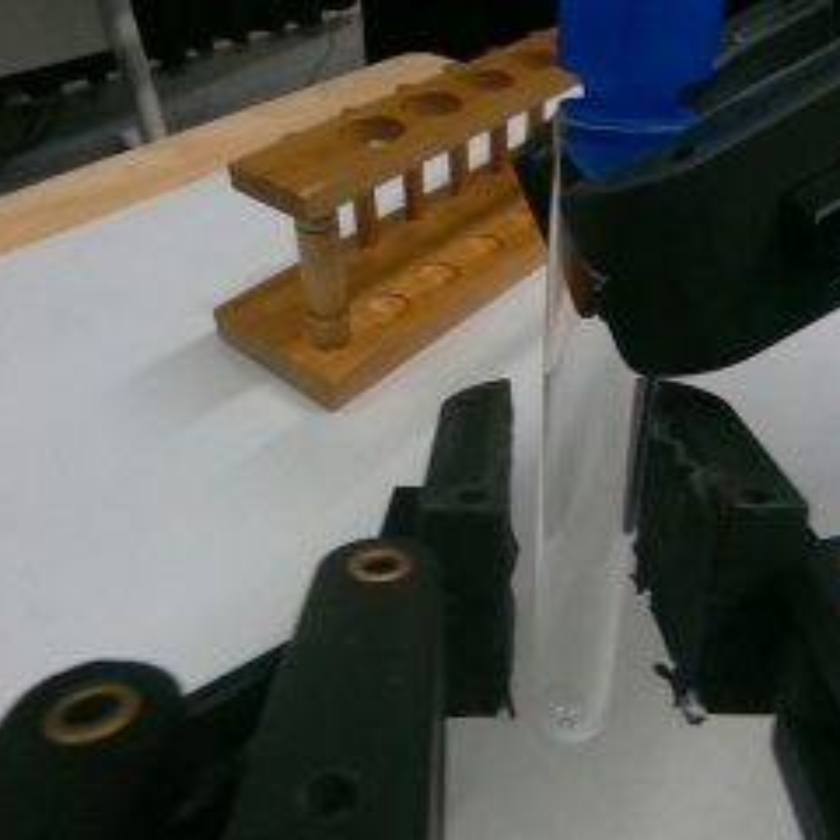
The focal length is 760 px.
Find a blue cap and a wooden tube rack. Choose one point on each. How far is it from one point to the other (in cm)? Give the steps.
Blue cap: pixel (638, 43), depth ≈ 8.0 cm
Wooden tube rack: pixel (379, 288), depth ≈ 30.9 cm
Offset in the image plane ≈ 6.7 cm
Depth offset = 30.9 - 8.0 = 22.9 cm
Total distance = √(offset in the image plane² + depth offset²) = √(6.7² + 22.9²) = 23.9 cm
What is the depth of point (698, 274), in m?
0.078
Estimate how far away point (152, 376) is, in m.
0.289
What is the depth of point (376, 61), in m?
1.452
